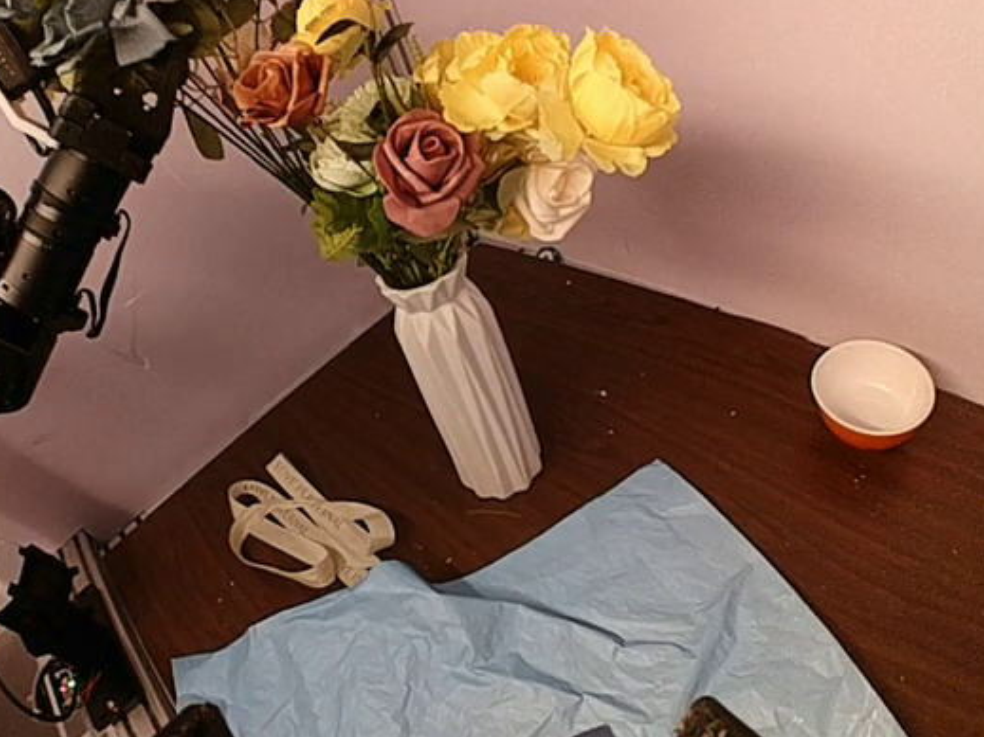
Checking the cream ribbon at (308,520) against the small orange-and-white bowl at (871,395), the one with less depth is the small orange-and-white bowl.
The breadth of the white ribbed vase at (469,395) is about 77 millimeters.
